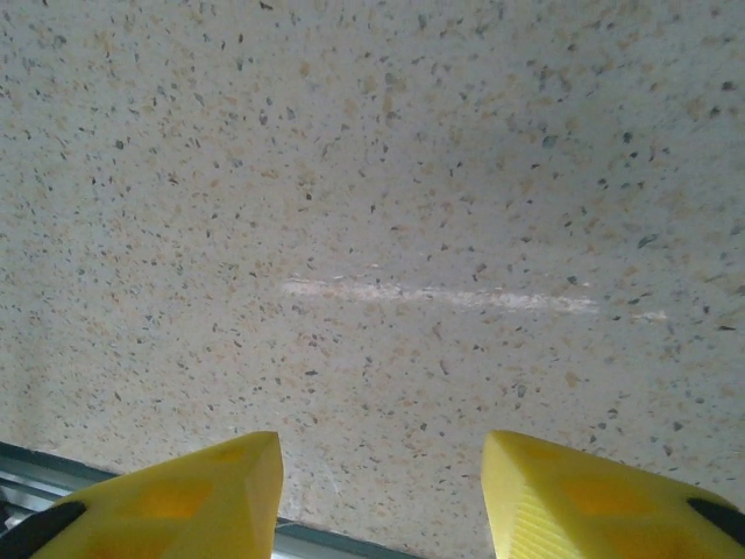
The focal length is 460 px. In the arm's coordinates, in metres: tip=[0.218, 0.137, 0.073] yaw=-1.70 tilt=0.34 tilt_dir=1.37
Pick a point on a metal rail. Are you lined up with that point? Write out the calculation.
Metal rail: pixel (35, 467)
Spot straight below the gripper: (445, 310)
Gap right in the image ≈ -0.281 m
Gap up in the image ≈ -0.176 m
Image right, in the arm's axes = (cos(yaw), sin(yaw)) = (cos(-1.70), sin(-1.70)) = (-0.129, -0.992)
Image up, in the arm's axes = (-sin(yaw), cos(yaw)) = (0.992, -0.129)
Move = gap right × image right + gap up × image up = -0.281 × (-0.129, -0.992) + (-0.176) × (0.992, -0.129) = (-0.138, 0.301) m
Target = tip + move = (0.218, 0.137) + (-0.138, 0.301) = (0.080, 0.438) m
Distance to move = √((-0.138)² + 0.301²) = 0.331 m
Lined up (within 0.02 m)? 0.331 ≥ 0.02, so no
